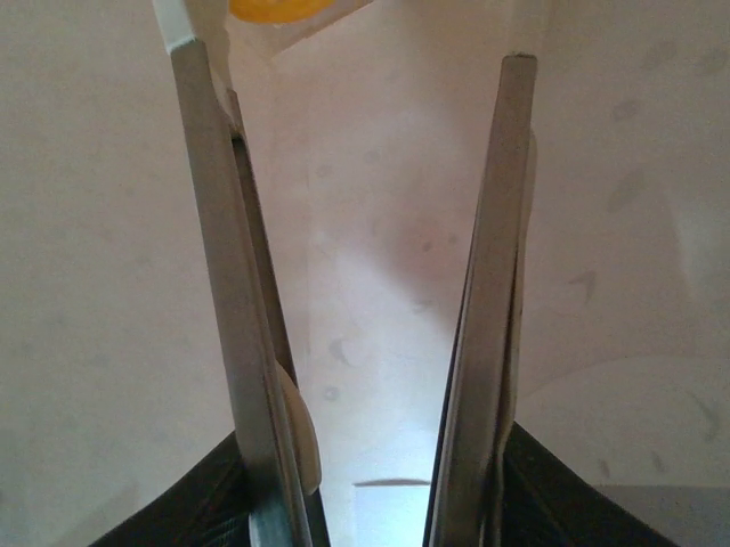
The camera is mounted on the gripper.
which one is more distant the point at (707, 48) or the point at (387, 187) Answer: I think the point at (387, 187).
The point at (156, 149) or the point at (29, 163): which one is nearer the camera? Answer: Pretty sure it's the point at (156, 149).
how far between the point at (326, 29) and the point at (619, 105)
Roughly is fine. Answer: I'd say 13 cm.
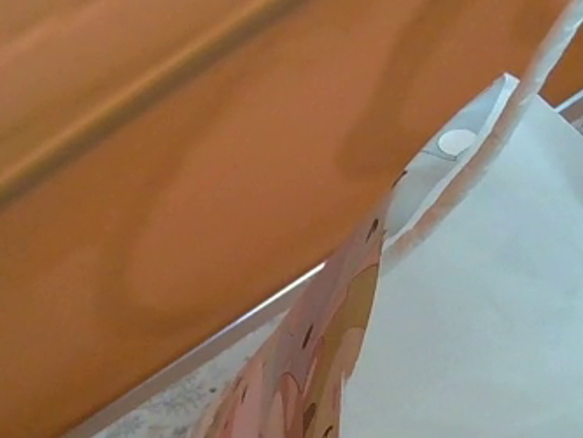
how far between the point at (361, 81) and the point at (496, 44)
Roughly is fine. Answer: I'd say 11 cm.
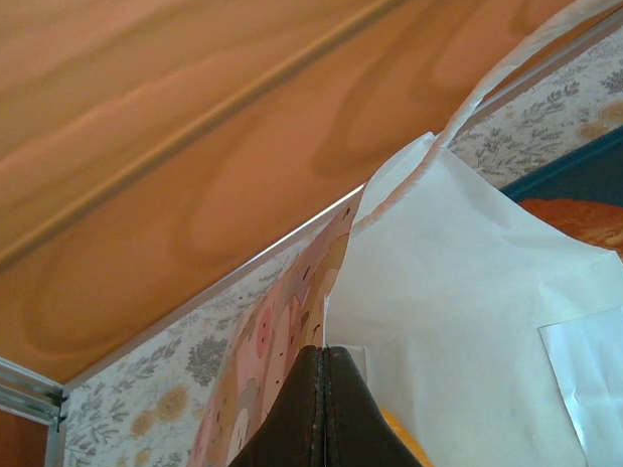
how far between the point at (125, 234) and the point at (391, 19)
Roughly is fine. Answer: I'd say 41 cm.
